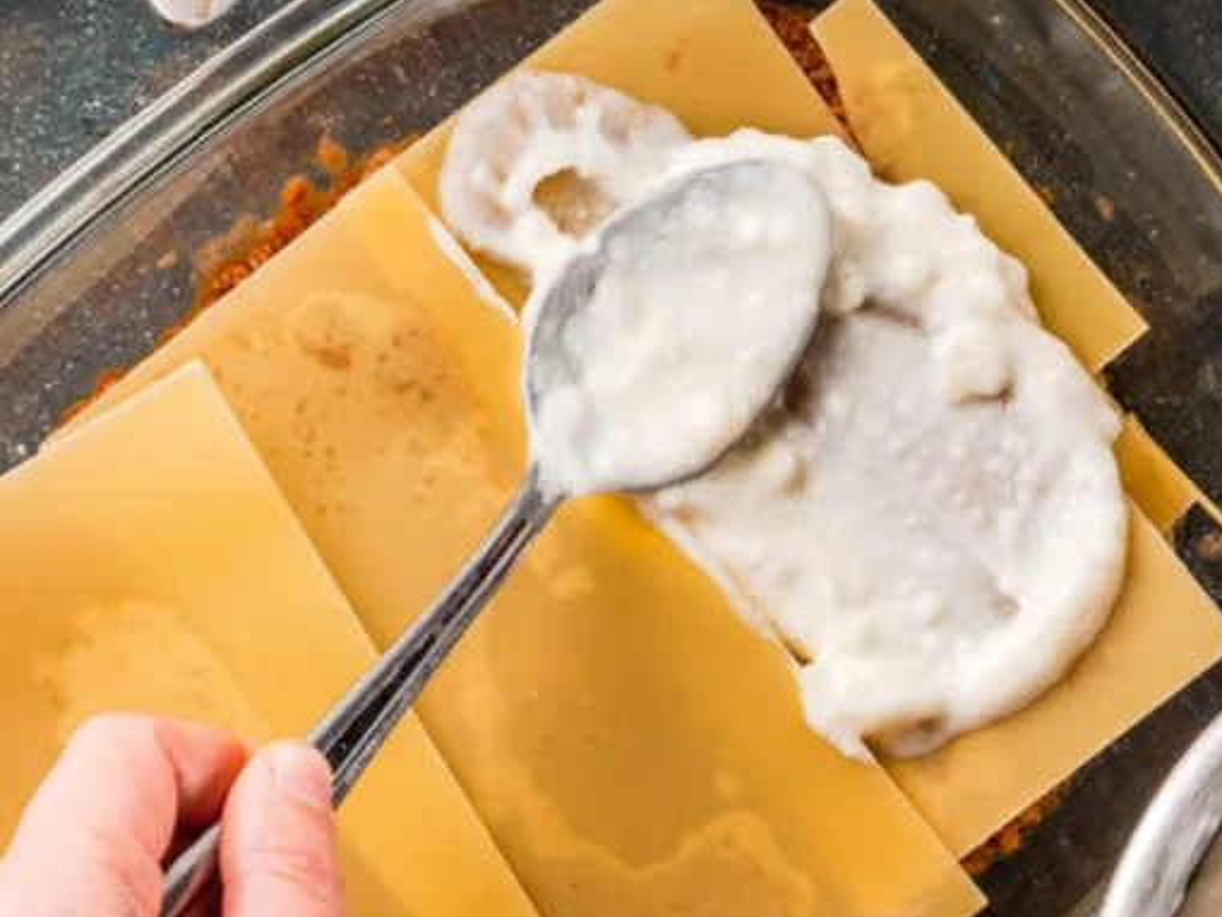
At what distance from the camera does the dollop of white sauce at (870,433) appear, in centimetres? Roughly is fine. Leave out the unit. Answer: 57
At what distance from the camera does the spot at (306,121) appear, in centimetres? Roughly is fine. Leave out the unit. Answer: 59
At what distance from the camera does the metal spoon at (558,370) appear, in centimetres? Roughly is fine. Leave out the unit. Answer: 56
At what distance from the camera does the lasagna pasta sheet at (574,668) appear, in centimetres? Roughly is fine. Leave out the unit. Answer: 57
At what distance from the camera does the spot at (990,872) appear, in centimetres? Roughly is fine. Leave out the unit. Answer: 59
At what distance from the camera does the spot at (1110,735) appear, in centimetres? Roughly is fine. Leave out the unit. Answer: 58
